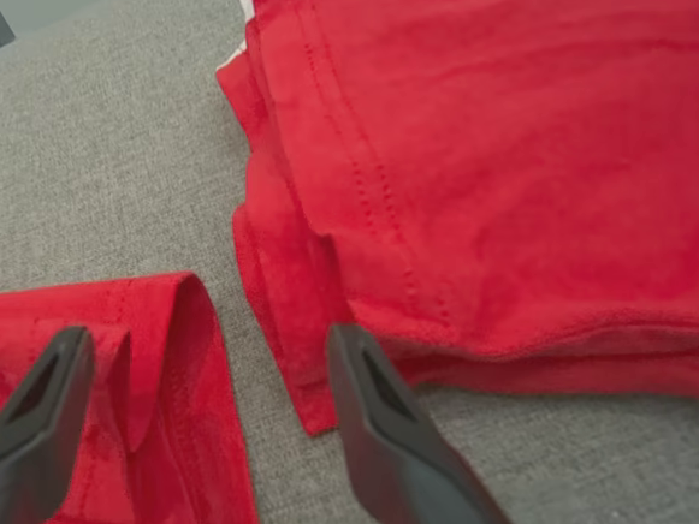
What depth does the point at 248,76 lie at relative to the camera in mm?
181

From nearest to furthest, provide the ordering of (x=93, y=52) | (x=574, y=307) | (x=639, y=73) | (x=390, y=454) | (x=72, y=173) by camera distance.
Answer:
(x=390, y=454) → (x=574, y=307) → (x=639, y=73) → (x=72, y=173) → (x=93, y=52)

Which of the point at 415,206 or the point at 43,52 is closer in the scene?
the point at 415,206

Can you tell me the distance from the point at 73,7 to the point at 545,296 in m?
0.520

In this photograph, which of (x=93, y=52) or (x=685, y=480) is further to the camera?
(x=93, y=52)

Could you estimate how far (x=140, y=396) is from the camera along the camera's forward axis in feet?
0.396

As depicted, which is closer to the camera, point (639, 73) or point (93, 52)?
point (639, 73)

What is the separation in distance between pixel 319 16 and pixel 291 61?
0.072ft

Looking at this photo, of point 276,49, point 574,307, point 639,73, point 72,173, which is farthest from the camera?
point 72,173

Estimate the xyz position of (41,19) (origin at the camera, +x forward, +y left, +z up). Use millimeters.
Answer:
(493, 270, 222)

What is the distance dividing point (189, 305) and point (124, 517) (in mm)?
51

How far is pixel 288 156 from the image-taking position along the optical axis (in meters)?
0.128

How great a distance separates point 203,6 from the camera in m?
0.263

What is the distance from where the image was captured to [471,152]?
12.8 cm

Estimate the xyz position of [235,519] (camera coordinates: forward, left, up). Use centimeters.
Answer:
(12.2, 2.3, -5.5)

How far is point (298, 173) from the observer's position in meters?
0.124

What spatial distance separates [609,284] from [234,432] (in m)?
0.079

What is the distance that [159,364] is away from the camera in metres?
0.124

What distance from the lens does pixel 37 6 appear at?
48.3 cm

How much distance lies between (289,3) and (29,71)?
0.151 metres

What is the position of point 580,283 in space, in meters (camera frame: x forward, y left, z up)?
(0.121, -0.041, -0.004)

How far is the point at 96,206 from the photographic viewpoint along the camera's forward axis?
0.603 feet

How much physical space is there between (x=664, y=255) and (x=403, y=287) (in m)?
0.048
